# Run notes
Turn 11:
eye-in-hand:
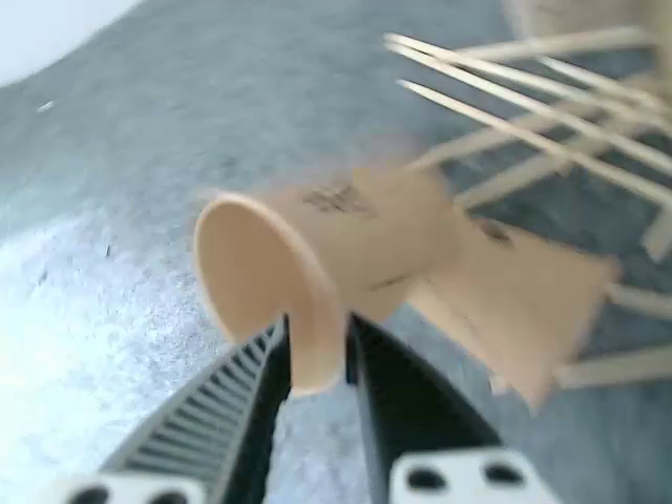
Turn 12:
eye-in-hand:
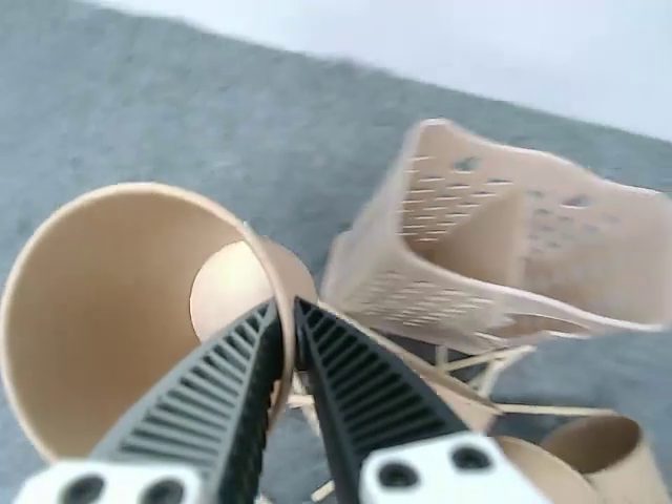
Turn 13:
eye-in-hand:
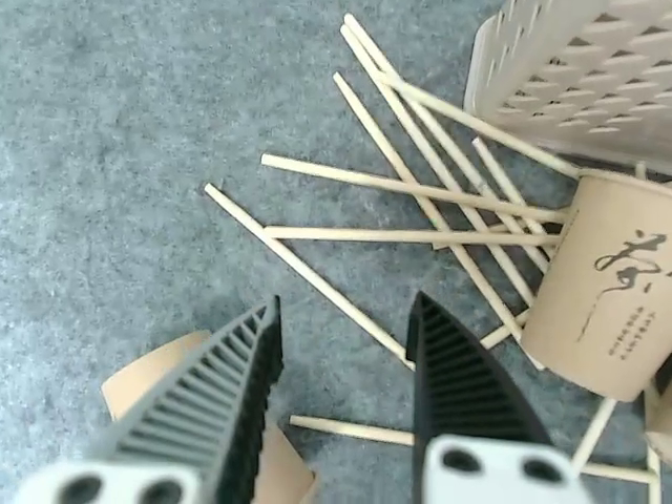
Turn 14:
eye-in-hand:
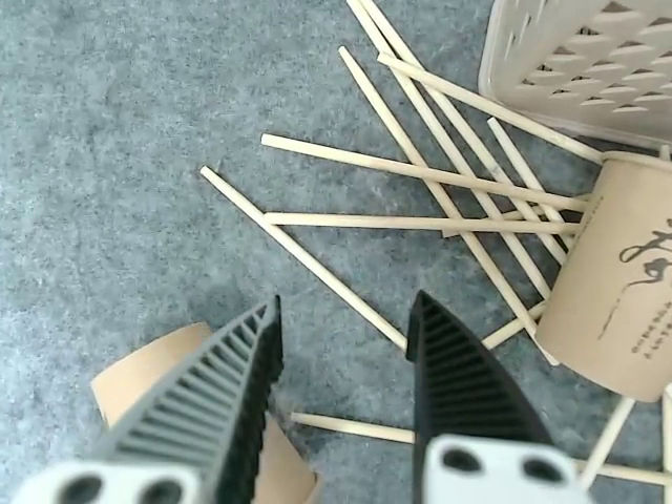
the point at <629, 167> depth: 17.3 cm.
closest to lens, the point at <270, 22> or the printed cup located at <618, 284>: The printed cup located at <618, 284>.
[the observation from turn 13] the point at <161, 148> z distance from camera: 24.8 cm.
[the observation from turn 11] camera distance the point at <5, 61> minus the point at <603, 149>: 23.1 cm.
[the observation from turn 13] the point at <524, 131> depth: 24.2 cm.
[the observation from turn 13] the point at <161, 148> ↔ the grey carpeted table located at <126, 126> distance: 2.2 cm.
